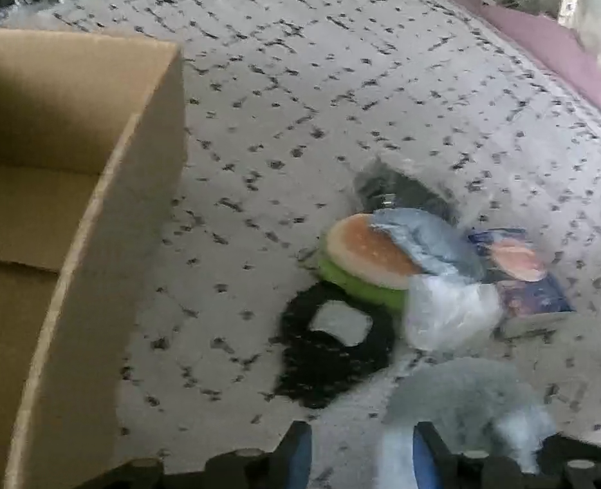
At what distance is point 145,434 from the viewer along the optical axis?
0.183 metres

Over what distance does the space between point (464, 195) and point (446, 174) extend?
19 millimetres

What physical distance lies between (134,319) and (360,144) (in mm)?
188

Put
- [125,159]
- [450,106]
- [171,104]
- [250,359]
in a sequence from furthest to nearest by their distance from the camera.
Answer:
1. [450,106]
2. [250,359]
3. [171,104]
4. [125,159]

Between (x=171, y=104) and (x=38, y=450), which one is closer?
(x=38, y=450)

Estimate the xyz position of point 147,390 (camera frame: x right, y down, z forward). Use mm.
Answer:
(-68, 61, 196)

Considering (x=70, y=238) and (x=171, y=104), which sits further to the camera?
(x=70, y=238)

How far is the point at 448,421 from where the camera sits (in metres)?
0.145

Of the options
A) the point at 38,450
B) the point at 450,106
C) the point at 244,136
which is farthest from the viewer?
the point at 450,106

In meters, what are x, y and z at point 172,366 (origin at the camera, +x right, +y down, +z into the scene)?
(-0.059, 0.053, 0.206)

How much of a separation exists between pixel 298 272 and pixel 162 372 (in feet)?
0.286

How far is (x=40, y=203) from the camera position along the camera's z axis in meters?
0.233

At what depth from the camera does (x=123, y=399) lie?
7.52 inches

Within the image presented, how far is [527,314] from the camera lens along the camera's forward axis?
0.232 meters

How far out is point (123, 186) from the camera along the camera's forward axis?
6.15 inches

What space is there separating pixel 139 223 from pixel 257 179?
0.345 feet

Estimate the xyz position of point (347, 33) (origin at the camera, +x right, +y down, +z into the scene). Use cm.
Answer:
(3.5, -18.4, 38.7)

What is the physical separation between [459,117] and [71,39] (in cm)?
29.0

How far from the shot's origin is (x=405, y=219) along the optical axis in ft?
0.732

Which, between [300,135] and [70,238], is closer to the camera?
[70,238]

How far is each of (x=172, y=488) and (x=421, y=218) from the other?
174mm

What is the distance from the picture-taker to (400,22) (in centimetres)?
42.2

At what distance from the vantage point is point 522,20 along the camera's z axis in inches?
21.27
